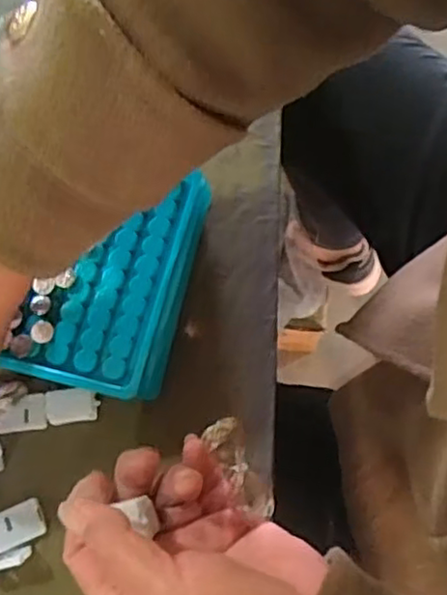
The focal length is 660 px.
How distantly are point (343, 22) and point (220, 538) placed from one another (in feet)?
0.753

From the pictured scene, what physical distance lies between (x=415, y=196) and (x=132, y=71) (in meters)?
0.356

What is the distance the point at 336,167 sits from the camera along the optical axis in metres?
0.534

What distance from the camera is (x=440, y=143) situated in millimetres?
486

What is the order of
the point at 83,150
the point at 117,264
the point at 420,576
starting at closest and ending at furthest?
the point at 83,150 → the point at 117,264 → the point at 420,576

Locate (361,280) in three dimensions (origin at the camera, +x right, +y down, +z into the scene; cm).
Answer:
(18.9, -2.5, 88.0)

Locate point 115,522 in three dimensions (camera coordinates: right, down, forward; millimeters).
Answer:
(-43, 90, 273)

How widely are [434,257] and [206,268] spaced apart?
164 mm

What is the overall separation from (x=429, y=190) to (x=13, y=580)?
0.396m

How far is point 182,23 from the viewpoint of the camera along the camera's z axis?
0.740 ft

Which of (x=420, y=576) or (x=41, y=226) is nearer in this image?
(x=41, y=226)

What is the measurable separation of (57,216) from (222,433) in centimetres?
12.1

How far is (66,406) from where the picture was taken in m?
0.367

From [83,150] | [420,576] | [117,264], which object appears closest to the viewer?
[83,150]

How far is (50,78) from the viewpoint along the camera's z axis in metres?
0.230

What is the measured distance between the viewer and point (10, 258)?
0.262m

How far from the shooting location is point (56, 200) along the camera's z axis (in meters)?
0.253

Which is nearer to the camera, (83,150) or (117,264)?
(83,150)

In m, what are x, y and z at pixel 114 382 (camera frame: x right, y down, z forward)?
(-0.055, 0.043, 0.345)

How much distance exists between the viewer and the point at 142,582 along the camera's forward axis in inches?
10.29

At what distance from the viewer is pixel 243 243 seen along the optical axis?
1.284 ft

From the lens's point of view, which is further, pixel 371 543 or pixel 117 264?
pixel 371 543

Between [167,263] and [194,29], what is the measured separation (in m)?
0.158
